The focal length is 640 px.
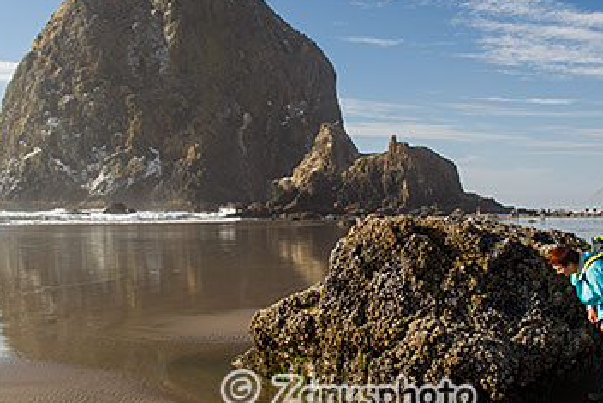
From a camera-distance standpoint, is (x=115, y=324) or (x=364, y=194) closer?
(x=115, y=324)

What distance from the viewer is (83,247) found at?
19105 mm

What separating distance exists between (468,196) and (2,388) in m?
48.5

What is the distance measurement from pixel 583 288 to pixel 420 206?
137 ft

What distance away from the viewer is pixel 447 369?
15.8 ft

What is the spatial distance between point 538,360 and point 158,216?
49.8 meters

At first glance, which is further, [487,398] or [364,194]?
[364,194]

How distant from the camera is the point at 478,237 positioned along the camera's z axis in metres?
5.48

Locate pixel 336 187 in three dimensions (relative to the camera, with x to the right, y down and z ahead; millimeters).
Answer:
(2835, -1164, 52233)

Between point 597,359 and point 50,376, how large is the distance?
4.74 m

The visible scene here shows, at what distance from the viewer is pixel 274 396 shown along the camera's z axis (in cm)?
539

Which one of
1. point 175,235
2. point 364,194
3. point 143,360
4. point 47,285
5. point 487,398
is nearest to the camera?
point 487,398

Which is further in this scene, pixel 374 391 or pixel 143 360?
pixel 143 360

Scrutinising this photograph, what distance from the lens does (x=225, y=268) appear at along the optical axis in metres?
13.5

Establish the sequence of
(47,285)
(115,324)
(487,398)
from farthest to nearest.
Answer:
(47,285), (115,324), (487,398)

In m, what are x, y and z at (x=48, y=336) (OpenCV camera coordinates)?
(-2.90, 1.54, 7.26)

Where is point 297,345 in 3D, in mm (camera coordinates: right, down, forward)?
(-44, 1246, 5635)

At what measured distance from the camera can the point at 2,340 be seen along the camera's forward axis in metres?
7.07

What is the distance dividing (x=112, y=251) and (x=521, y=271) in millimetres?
14444

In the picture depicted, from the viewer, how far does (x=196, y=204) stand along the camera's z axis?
7514 centimetres

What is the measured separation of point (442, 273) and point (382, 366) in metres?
0.91

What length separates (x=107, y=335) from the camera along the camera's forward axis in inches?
292

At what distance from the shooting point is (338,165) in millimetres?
55746
